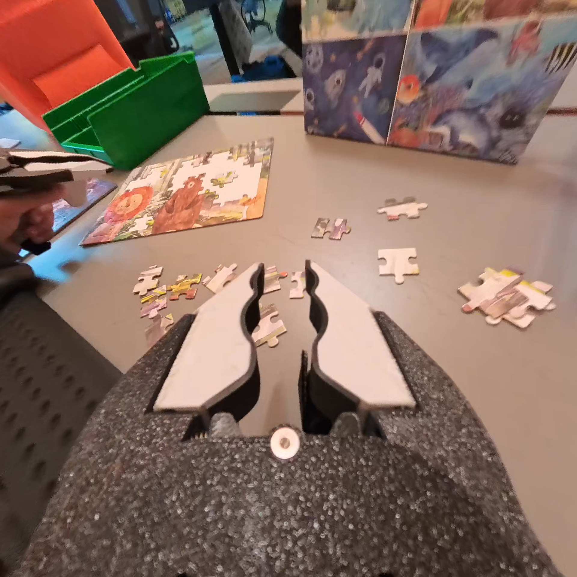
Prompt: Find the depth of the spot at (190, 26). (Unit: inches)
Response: 193.8

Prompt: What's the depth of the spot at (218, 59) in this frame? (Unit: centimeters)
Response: 374.6

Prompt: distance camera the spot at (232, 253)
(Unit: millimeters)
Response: 294

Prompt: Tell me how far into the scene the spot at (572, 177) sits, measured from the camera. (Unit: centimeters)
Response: 24.2

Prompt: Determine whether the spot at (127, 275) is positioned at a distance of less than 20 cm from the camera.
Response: No.

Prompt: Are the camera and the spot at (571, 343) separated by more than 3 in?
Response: Yes.

